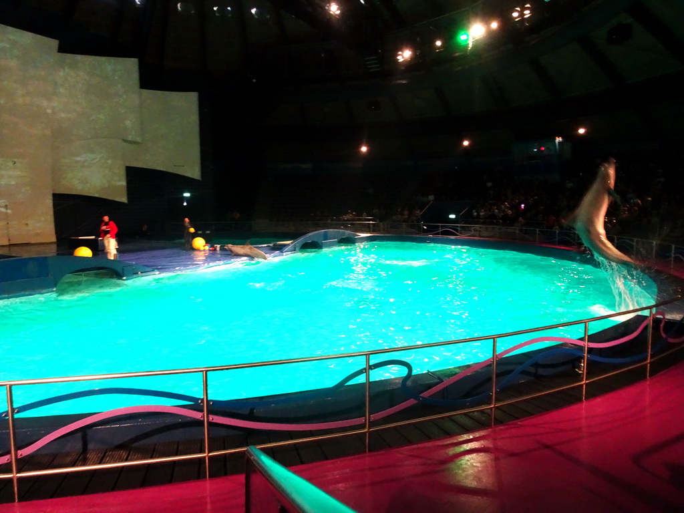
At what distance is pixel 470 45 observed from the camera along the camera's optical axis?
18250 millimetres

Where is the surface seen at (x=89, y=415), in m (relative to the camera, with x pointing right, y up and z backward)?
(-1.88, -1.19, -3.35)

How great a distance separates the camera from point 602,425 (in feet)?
12.5

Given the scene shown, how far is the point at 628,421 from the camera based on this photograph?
384cm

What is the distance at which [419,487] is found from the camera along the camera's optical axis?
293cm

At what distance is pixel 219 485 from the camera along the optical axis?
9.83ft

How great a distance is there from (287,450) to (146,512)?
111 cm

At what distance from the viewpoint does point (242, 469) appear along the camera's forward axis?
325 centimetres

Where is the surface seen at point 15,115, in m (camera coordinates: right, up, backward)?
(-12.67, 5.49, -17.44)

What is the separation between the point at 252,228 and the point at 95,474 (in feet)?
69.3

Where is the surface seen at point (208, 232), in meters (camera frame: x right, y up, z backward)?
(-6.31, 1.12, -21.25)

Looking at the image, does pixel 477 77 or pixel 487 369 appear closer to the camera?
pixel 487 369

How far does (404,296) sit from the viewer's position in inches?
427

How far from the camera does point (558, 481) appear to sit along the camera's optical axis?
2979 mm

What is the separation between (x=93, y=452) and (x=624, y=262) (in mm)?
8244

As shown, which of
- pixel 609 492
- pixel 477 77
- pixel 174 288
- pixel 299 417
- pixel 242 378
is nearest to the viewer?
pixel 609 492

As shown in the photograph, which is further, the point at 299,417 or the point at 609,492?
the point at 299,417

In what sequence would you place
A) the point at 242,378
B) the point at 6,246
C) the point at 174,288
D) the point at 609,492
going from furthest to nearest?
the point at 6,246 → the point at 174,288 → the point at 242,378 → the point at 609,492

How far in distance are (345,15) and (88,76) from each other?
1127cm

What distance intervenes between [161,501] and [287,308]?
6909 mm

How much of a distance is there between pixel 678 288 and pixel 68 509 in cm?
1068

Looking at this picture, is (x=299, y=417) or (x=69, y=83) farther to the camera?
(x=69, y=83)

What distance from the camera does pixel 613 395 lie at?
441cm
